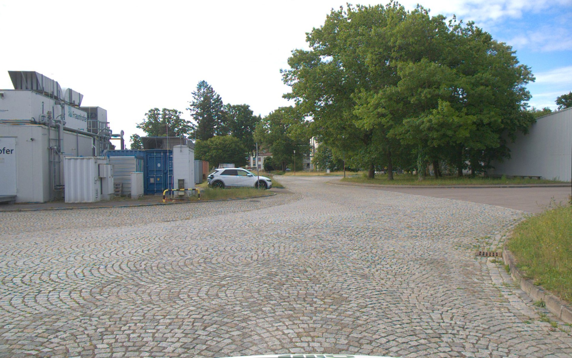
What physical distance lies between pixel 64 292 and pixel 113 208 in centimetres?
1621

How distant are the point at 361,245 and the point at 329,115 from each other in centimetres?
3629

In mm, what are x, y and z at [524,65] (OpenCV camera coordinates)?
(22610, -10162, 46454)

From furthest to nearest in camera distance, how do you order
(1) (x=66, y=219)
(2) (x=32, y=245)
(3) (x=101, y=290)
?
(1) (x=66, y=219)
(2) (x=32, y=245)
(3) (x=101, y=290)

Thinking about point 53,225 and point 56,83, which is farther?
point 56,83

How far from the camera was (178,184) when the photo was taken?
24766 millimetres

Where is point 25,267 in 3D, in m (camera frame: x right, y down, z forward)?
(-4.19, 1.37, 7.59)

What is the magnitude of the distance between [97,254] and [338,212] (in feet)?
30.9

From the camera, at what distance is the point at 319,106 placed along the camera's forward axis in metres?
47.5

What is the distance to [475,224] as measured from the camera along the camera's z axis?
531 inches

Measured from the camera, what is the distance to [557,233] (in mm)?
8115

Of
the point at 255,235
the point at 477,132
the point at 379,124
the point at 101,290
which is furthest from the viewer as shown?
the point at 379,124

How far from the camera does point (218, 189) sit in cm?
2908

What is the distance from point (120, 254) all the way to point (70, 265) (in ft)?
3.51

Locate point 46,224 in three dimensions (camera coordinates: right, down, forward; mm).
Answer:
(-8209, 1541, 16147)

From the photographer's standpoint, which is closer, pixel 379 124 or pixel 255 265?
pixel 255 265

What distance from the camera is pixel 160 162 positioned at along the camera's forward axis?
28.8 meters

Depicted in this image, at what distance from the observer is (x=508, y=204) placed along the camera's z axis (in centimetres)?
1897

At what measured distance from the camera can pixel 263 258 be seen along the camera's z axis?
8.57 m

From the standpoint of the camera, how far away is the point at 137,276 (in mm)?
7184

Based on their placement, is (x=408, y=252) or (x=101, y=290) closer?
(x=101, y=290)

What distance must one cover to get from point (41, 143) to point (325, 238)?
16808 mm

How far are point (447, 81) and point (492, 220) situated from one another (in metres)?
24.6
